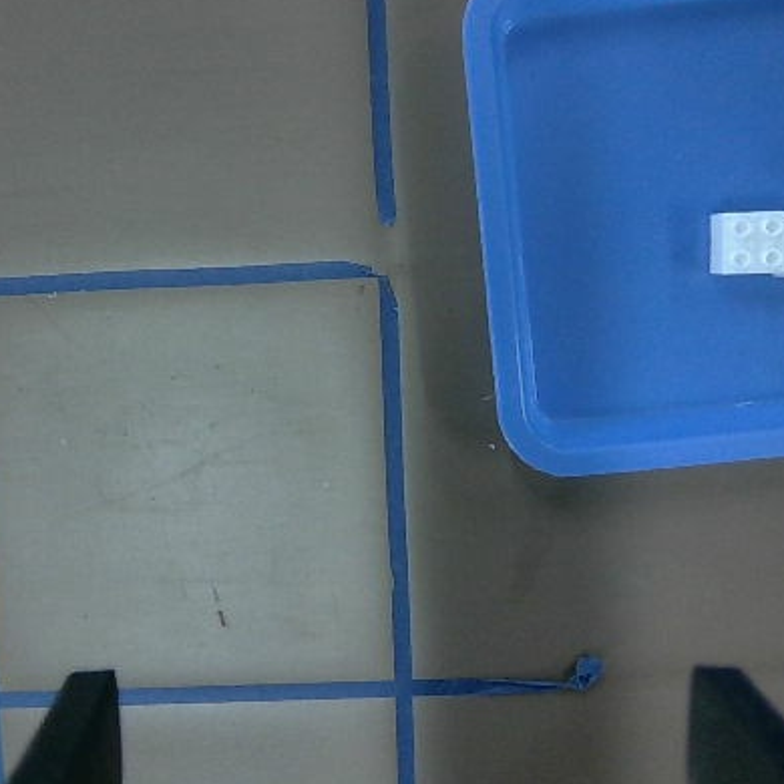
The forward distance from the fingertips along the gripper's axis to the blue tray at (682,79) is 35.6 centimetres.
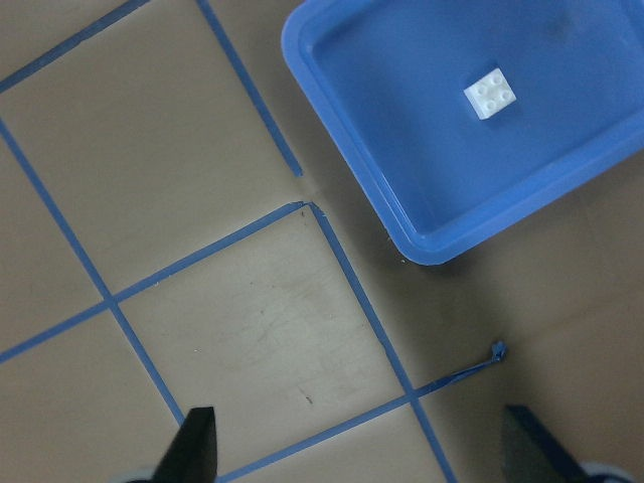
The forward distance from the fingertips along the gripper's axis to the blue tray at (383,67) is 31.7 centimetres.
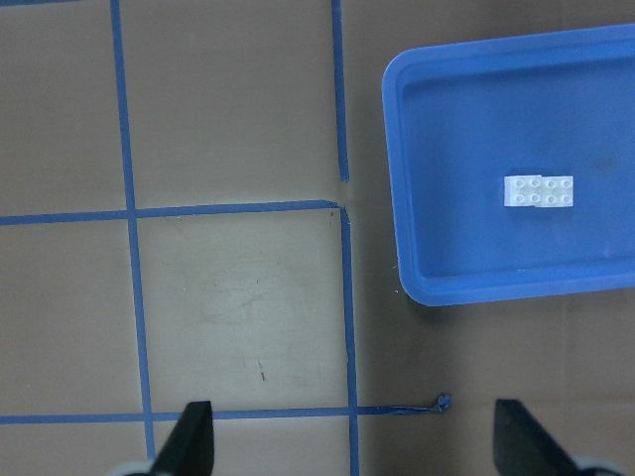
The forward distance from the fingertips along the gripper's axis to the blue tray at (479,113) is 35.6 centimetres.
